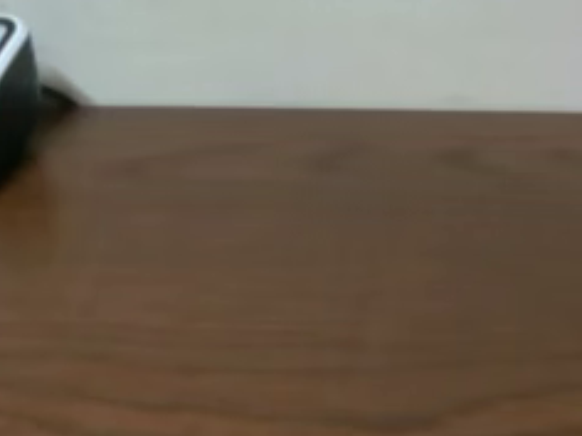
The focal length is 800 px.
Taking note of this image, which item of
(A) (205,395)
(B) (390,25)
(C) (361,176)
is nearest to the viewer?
(A) (205,395)

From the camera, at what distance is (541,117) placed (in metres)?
0.596

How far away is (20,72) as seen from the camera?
0.518 meters

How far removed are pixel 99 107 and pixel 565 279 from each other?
1.219 ft

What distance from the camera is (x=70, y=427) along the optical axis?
332 millimetres

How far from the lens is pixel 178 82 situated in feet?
2.003

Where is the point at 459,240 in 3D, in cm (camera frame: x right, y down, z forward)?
(9.5, 1.2, 45.4)

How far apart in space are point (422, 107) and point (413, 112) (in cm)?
1.2

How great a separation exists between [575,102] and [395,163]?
6.52 inches

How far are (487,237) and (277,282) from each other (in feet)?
0.407

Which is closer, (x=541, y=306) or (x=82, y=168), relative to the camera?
(x=541, y=306)

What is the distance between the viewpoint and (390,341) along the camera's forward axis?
1.239ft

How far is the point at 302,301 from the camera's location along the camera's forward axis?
0.405 metres

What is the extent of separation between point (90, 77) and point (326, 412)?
376mm

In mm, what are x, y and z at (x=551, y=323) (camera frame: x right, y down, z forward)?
(125, 51, 388)

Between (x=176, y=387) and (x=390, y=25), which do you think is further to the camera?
(x=390, y=25)

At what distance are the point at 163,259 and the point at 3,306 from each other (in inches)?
3.43

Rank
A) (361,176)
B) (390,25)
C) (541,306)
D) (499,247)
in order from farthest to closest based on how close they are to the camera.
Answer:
1. (390,25)
2. (361,176)
3. (499,247)
4. (541,306)

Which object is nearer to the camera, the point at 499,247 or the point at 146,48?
the point at 499,247

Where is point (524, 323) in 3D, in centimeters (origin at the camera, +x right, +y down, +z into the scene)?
(11.2, 5.1, 38.8)

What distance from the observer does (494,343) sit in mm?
376

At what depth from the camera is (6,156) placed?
51.8 cm

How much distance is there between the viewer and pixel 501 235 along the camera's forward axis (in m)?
0.456
